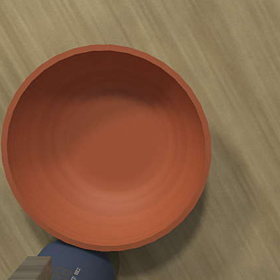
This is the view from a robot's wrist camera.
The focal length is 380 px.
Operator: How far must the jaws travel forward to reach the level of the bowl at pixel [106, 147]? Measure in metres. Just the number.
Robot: 0.104
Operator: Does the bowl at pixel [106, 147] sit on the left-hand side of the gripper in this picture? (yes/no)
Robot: yes
